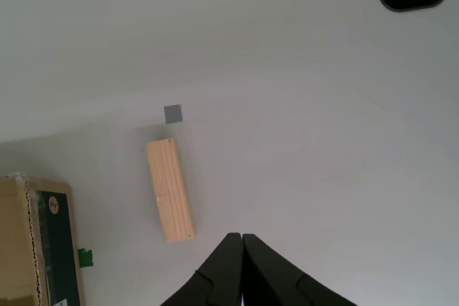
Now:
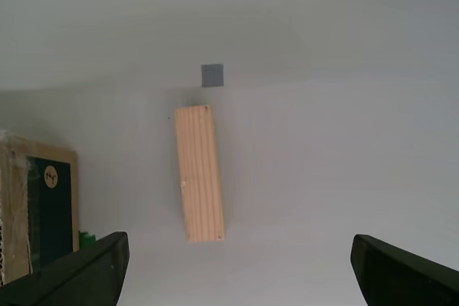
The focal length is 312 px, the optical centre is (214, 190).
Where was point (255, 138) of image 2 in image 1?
[211, 158]
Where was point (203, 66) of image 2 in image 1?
[165, 108]
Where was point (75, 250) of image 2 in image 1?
[76, 263]
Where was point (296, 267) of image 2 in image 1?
hidden
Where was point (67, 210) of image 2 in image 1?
[67, 231]
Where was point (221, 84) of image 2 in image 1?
[180, 120]
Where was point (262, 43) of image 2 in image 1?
[208, 86]
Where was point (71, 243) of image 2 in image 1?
[73, 258]
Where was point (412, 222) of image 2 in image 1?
[337, 209]
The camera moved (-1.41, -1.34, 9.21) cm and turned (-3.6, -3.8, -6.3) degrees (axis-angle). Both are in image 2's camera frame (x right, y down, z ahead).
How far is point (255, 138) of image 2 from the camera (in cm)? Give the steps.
Match in image 1: (211, 158)
Lens distortion: small
Without the rotation = (211, 158) rotated by (3.6, 3.8, 6.3) degrees = (236, 139)
Parallax in x = 236 - 255 = -19 px
Pixels from centre = 236 - 214 = 22 px
Depth = (focal length * move right - pixels from centre * move ahead) / parallax = (312 * (-1.41) - 22 * 9.21) / (-19) = (-439.92 - 202.62) / (-19) = -642.54 / (-19) = 33.8 cm
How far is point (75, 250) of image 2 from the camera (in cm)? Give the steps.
Match in image 1: (76, 263)
Lens distortion: small
Without the rotation = (76, 263) rotated by (3.6, 3.8, 6.3) degrees = (96, 227)
Parallax in y = 227 - 250 = -23 px
Pixels from centre = 227 - 190 = 37 px
Depth = (focal length * move down - pixels from centre * move ahead) / parallax = (312 * (-1.34) - 37 * 9.21) / (-23) = (-418.08 - 340.77) / (-23) = -758.85 / (-23) = 33.0 cm
